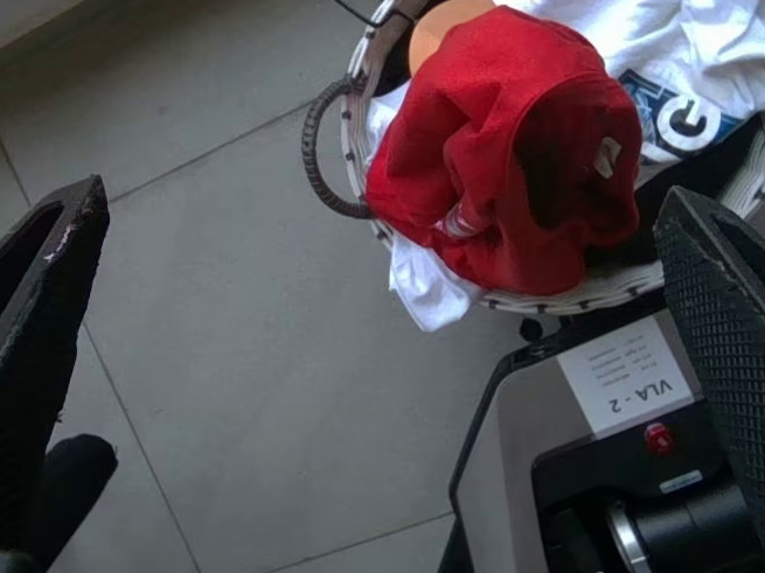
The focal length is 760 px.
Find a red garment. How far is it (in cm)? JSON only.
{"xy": [494, 159], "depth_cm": 57.5}
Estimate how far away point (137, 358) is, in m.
1.169
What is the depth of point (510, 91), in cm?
57.5
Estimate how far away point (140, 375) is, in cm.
117.3
